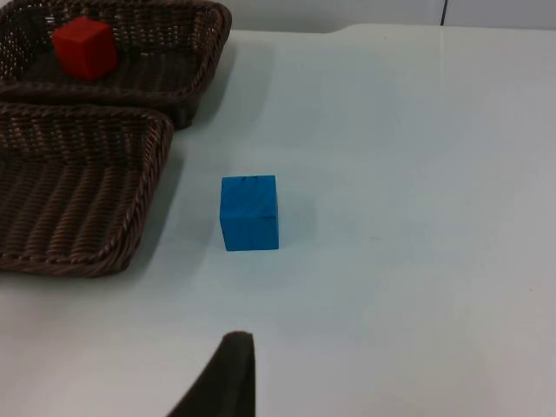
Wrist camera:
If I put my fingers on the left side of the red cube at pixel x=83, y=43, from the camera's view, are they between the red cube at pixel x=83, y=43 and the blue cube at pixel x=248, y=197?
no
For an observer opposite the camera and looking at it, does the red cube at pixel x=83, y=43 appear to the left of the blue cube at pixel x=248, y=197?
no
